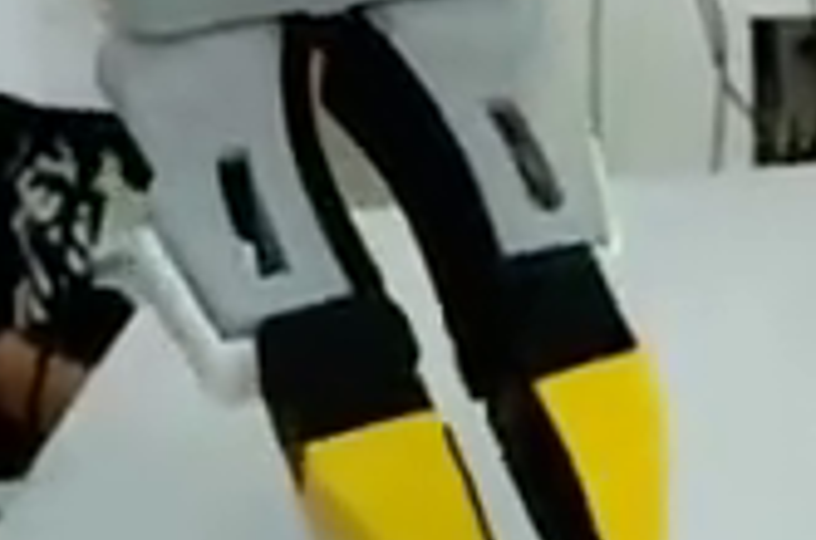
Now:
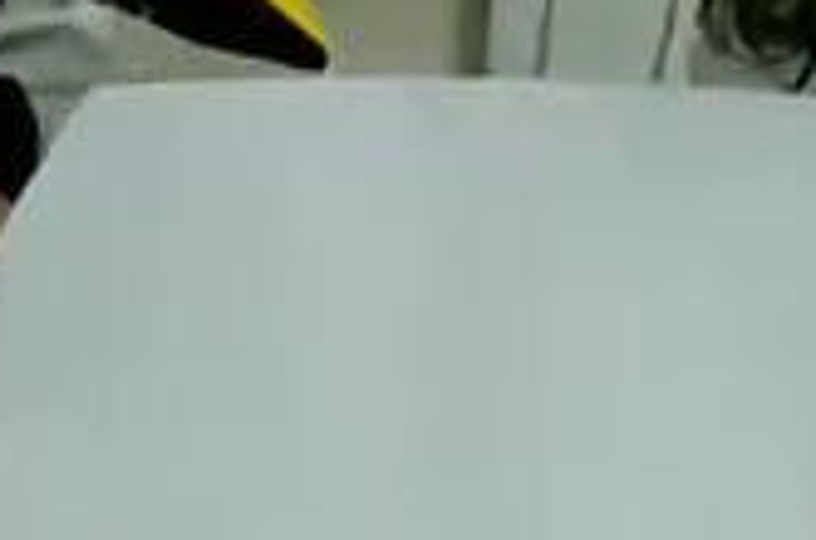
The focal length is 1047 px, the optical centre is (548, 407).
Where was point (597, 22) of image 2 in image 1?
hidden
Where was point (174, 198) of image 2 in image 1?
hidden
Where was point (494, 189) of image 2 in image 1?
hidden
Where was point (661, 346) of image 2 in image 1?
[691, 339]
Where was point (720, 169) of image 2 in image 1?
[738, 226]
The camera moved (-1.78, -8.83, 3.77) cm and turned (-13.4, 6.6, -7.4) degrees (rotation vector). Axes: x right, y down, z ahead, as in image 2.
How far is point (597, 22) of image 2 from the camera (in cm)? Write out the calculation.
Same point in image 1: hidden, so can't triangulate
Depth by eye ≈ 177.2 cm
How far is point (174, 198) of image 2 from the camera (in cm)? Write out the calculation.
Same point in image 1: hidden, so can't triangulate
Depth by eye ≈ 37.4 cm
